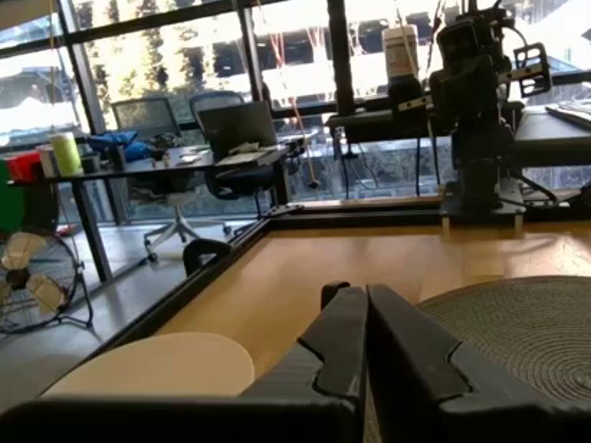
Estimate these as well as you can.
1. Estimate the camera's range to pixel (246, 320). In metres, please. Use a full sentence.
Pixel (246, 320) has a depth from the camera of 0.55 m.
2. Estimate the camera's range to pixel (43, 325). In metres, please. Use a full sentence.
Pixel (43, 325) has a depth from the camera of 2.19 m.
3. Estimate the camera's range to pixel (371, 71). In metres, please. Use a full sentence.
Pixel (371, 71) has a depth from the camera of 2.69 m.
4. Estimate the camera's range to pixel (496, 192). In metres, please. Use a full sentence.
Pixel (496, 192) has a depth from the camera of 0.71 m.
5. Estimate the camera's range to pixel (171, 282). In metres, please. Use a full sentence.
Pixel (171, 282) has a depth from the camera of 2.53 m.
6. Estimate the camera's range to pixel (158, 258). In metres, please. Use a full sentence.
Pixel (158, 258) has a depth from the camera of 2.91 m.
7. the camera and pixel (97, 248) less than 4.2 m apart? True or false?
True.
